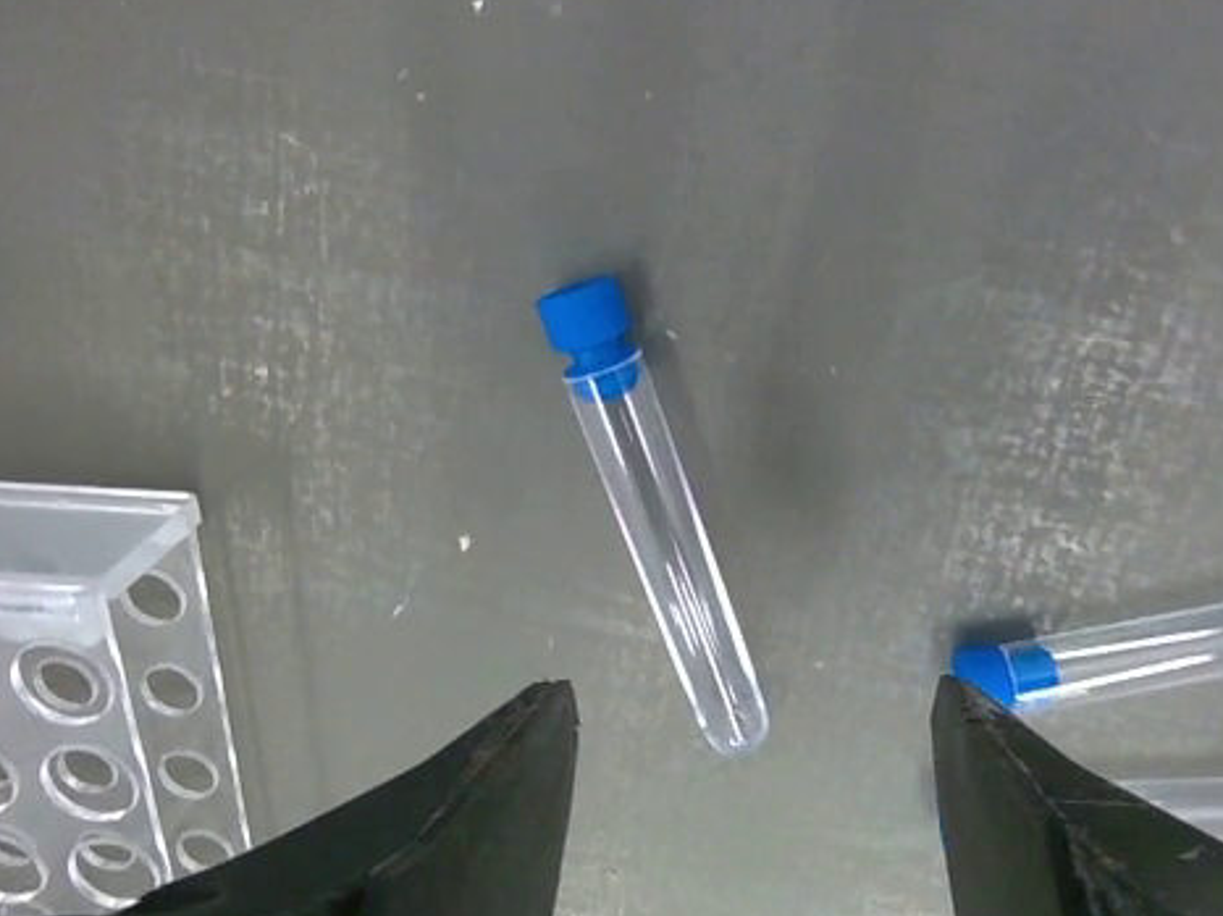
The distance between the camera and the blue cap at <586, 316> comes out to 152 mm.
The estimated width of the blue cap at <586, 316> is 11 mm.
At full length, the blue cap at <586, 316> measures close to 18 mm.
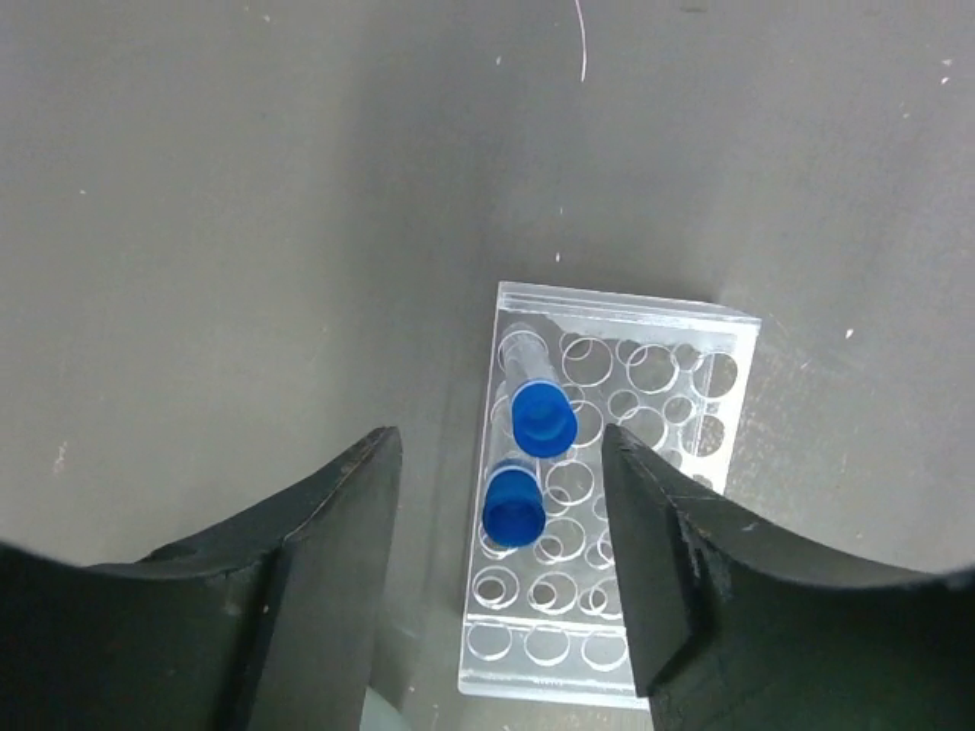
The distance between the camera and the blue cap at <543, 418> comes out to 117 mm.
